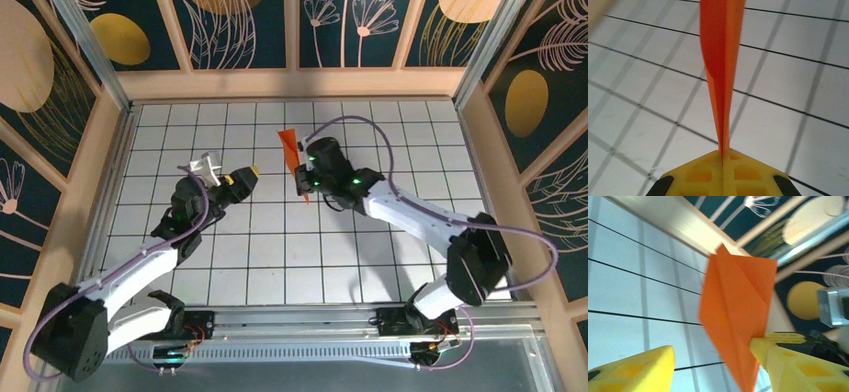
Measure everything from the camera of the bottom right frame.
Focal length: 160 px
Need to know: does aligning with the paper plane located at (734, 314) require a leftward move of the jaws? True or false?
False.
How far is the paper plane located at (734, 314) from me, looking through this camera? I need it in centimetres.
20.8 cm.
